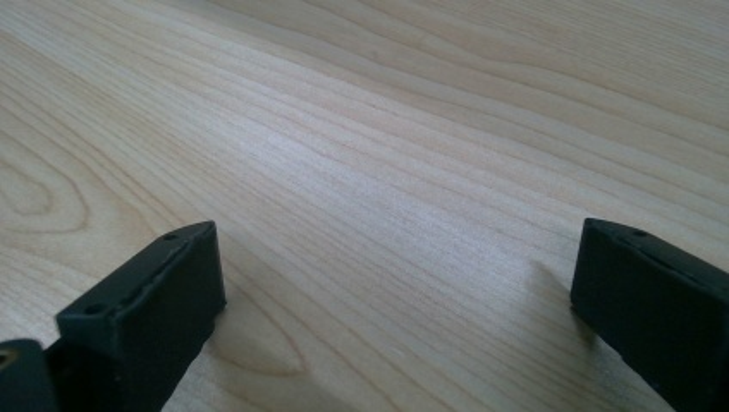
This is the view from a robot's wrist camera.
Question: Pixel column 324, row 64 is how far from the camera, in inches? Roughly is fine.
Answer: 5in

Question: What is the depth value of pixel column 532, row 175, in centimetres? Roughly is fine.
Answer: 11cm

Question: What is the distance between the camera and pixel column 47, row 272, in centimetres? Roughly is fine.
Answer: 9cm

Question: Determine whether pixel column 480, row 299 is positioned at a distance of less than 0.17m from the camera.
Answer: yes

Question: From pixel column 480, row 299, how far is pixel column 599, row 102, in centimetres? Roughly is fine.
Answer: 8cm

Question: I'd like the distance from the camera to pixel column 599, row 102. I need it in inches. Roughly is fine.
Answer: 5in

